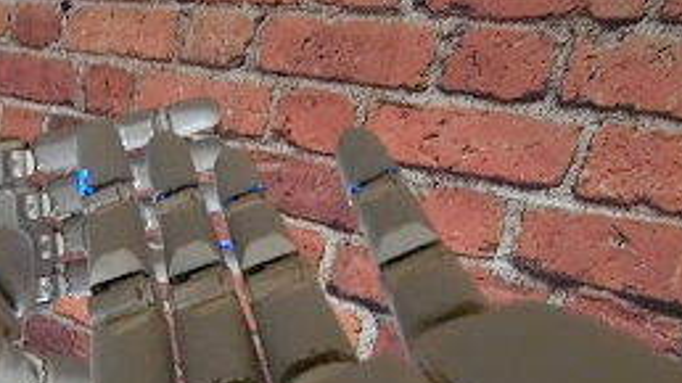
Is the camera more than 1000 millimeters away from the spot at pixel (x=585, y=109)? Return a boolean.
false

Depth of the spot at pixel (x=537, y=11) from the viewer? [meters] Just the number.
0.632

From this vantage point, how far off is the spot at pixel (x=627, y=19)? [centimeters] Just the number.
61.6

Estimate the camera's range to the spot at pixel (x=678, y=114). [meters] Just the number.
0.607

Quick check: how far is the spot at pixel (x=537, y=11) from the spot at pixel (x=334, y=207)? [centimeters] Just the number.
23.6

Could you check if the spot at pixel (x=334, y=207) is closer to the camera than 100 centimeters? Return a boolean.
true

